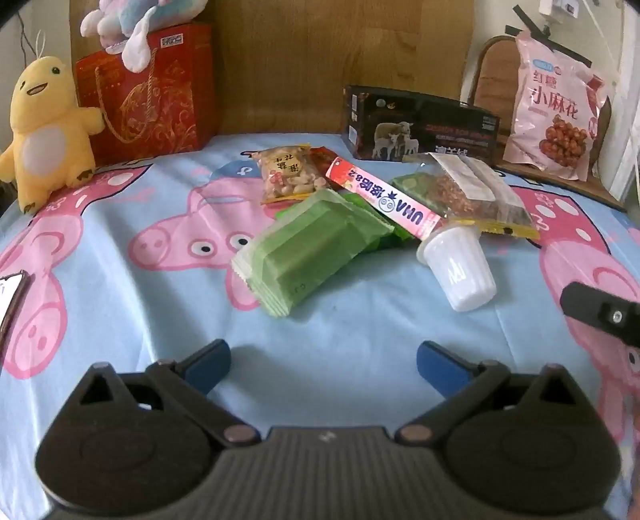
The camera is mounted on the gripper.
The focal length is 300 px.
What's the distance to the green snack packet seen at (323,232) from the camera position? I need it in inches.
Somewhere near 6.5 in.
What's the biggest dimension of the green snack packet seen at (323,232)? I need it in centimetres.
It comes to about 8.4 cm.
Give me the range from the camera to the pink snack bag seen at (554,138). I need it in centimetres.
Around 33.3 cm.
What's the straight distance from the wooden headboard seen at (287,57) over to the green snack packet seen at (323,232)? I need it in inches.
Roughly 15.0 in in a straight line.
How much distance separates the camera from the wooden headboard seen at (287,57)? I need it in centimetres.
37.0 cm or so.
